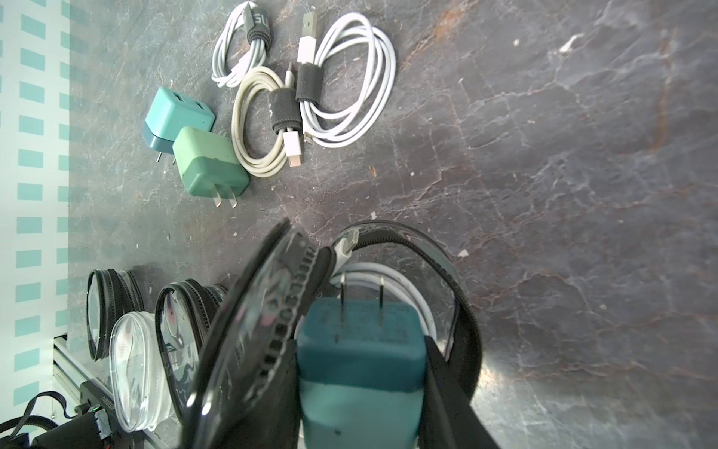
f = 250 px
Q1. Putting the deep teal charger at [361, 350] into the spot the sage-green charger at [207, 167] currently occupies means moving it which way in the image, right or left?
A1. left

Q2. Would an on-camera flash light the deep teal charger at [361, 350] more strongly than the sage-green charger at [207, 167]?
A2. yes

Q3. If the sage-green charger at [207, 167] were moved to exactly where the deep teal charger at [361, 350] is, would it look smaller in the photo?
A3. no

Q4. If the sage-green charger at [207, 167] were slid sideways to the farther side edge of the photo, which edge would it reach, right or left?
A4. right

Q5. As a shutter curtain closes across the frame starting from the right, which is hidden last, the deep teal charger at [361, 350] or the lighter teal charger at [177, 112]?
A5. the lighter teal charger

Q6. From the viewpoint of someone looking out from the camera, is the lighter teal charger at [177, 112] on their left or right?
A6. left

